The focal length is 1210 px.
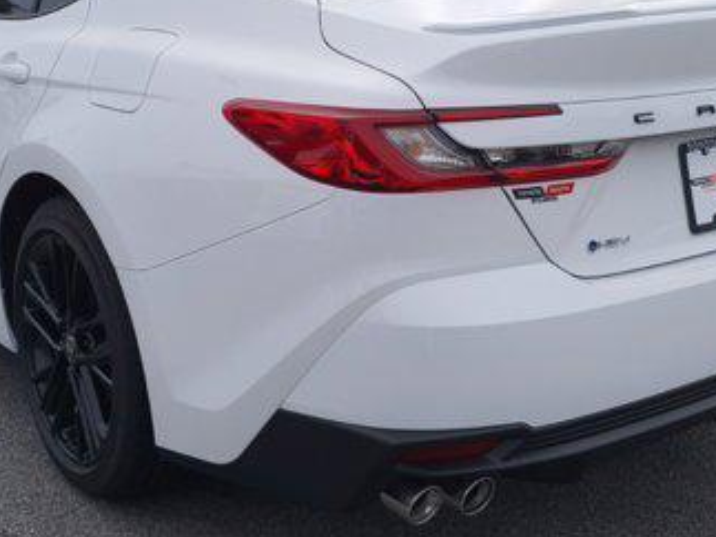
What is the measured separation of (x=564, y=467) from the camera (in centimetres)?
238

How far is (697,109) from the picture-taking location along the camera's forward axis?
8.13 ft

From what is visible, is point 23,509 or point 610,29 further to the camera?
point 23,509

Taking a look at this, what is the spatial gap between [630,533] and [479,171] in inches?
48.3

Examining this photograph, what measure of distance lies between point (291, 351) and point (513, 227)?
0.49 meters

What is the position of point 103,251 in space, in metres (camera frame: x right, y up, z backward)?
(-0.59, 0.04, -2.80)

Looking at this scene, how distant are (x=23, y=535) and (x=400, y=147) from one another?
4.95 feet

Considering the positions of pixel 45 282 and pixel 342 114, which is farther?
pixel 45 282

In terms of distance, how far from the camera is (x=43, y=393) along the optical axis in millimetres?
3301

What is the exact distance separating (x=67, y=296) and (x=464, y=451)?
1231 millimetres

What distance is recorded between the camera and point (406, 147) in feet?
7.30

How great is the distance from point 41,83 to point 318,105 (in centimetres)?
106

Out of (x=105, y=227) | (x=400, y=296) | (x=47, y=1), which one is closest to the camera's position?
(x=400, y=296)

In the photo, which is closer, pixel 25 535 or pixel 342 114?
pixel 342 114

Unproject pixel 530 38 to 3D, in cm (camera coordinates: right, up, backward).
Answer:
(33, 44, -231)

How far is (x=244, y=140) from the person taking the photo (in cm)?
238

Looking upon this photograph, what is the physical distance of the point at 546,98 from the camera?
229 cm

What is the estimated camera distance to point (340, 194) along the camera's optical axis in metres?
2.24

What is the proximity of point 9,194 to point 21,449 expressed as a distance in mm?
783

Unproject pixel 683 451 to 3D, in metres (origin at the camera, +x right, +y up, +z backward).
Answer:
(0.90, -0.50, -3.45)

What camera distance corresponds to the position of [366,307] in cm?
225

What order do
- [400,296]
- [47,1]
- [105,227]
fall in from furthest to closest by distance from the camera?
[47,1] > [105,227] > [400,296]

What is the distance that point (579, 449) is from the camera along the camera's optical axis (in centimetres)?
237
